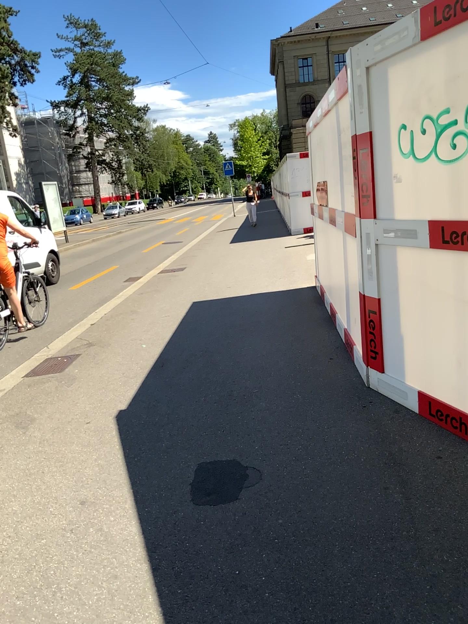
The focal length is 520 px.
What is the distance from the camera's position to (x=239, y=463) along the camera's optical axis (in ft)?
9.00

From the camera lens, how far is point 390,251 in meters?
3.06

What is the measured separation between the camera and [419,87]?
2584mm

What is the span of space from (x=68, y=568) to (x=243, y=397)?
5.70 feet

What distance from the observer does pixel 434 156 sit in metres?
2.55

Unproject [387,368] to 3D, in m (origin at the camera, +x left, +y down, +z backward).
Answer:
(-0.97, 0.37, -3.31)

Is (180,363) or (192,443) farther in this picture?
(180,363)

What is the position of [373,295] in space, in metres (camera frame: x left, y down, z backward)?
(-0.89, -0.10, -3.35)

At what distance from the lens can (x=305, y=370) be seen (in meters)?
3.99

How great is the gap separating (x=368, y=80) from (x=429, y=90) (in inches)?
21.1

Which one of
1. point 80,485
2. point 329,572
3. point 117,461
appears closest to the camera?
point 329,572

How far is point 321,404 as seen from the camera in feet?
11.0

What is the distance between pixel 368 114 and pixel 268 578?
2.47m

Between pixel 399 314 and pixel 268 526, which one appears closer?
pixel 268 526

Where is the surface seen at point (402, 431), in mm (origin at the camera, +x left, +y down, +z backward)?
(-922, 668, -2859)

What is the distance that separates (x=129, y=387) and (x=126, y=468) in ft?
5.98

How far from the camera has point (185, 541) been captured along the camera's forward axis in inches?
85.5

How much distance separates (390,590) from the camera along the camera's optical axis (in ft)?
5.91

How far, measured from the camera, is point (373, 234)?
320cm

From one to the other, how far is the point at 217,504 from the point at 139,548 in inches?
16.1

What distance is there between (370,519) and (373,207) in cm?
179

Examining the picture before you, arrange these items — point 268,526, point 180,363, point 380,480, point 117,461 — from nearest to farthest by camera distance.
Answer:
point 268,526, point 380,480, point 117,461, point 180,363

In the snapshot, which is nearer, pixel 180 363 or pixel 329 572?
pixel 329 572
